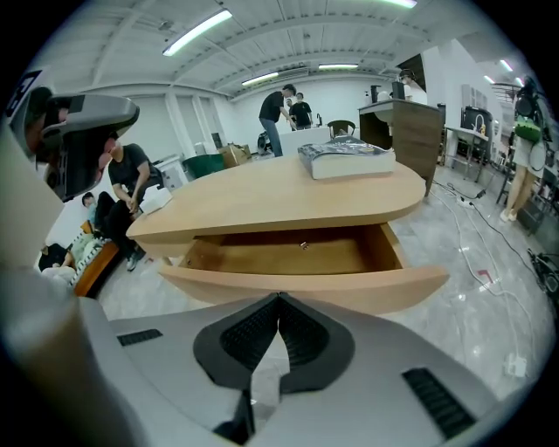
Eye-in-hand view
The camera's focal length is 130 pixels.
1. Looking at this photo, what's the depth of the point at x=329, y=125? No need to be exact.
1.87 m.
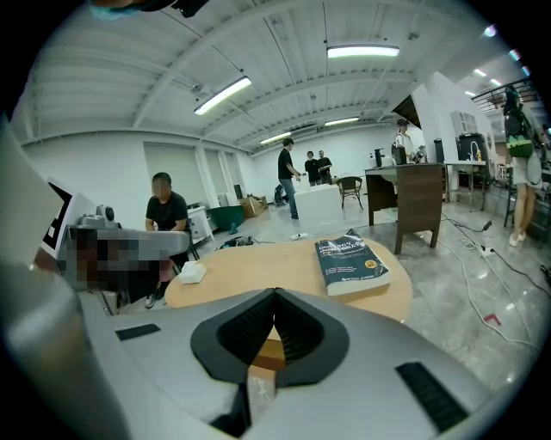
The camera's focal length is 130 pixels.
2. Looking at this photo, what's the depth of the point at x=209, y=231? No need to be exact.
2.64 m.
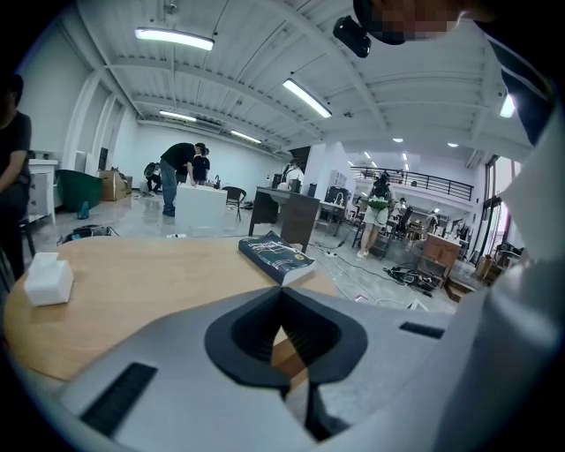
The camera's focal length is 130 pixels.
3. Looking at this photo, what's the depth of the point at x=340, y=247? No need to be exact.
2.46 m.
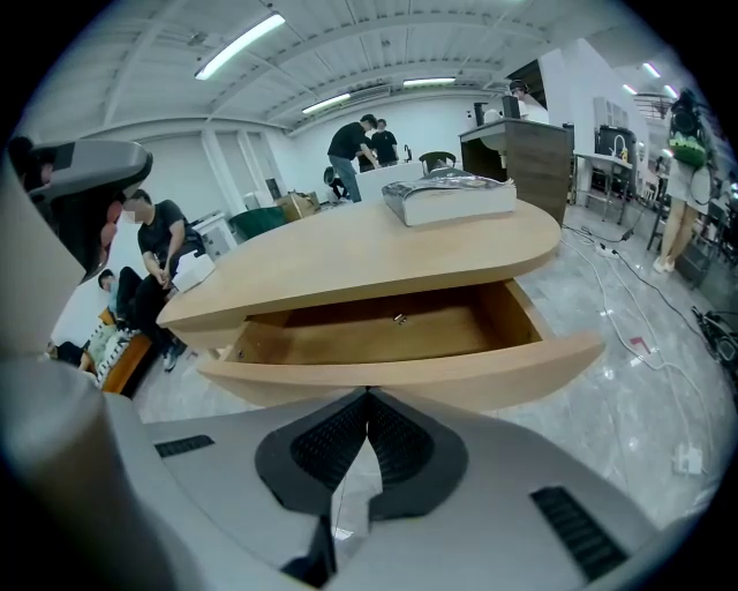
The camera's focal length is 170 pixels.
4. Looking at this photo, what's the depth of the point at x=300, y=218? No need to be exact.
3.47 m.
